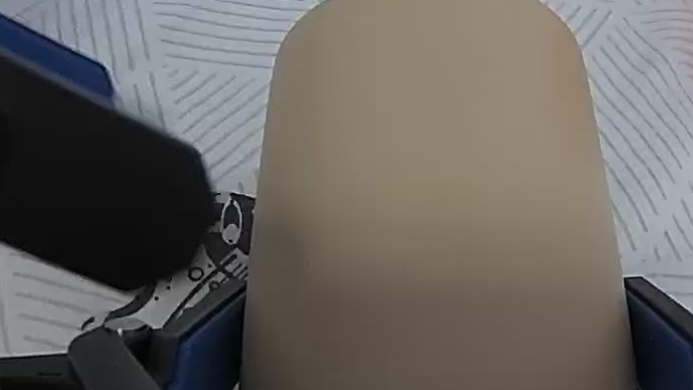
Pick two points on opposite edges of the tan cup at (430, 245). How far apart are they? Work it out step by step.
True size ≈ 6.1 cm
Endpoints: (251, 249), (618, 242)
Size in the image = √((618 - 251)² + (249 - 242)²) = 367 px
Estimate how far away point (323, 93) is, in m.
0.129
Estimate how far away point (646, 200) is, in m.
0.212
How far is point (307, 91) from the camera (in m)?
0.132
